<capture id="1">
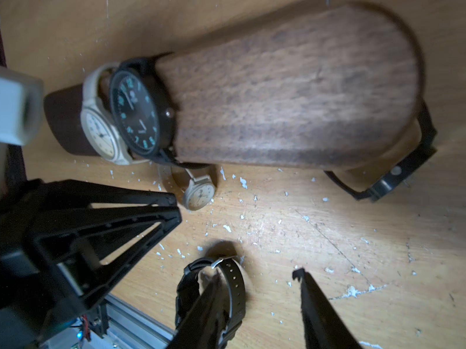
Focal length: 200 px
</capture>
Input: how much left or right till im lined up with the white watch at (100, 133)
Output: 9.5 cm left
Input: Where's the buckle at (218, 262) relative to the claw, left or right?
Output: left
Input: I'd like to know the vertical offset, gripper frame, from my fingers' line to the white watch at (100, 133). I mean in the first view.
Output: 5.6 cm up
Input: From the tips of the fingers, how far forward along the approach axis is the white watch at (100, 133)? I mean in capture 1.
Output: approx. 5.1 cm
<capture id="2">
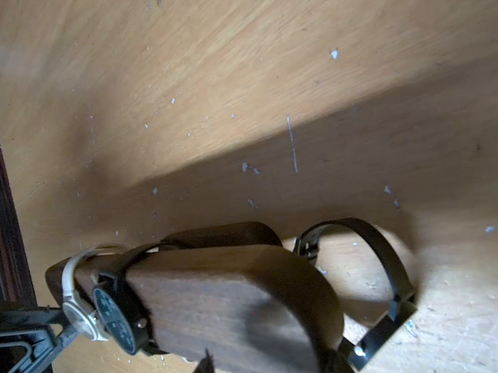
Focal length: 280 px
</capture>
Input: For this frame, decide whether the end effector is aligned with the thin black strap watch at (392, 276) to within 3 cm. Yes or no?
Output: no
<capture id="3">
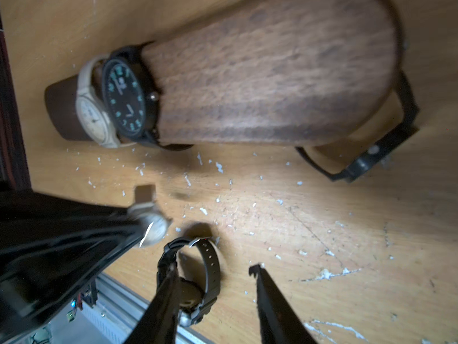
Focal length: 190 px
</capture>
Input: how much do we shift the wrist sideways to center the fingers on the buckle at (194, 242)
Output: 1.9 cm left
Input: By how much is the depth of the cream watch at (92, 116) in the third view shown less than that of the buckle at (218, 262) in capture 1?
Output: 4.9 cm
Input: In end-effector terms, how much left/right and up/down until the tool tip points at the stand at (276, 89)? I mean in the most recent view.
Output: 2.3 cm right / 8.1 cm up
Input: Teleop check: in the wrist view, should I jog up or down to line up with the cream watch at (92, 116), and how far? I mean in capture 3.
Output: 6.1 cm up
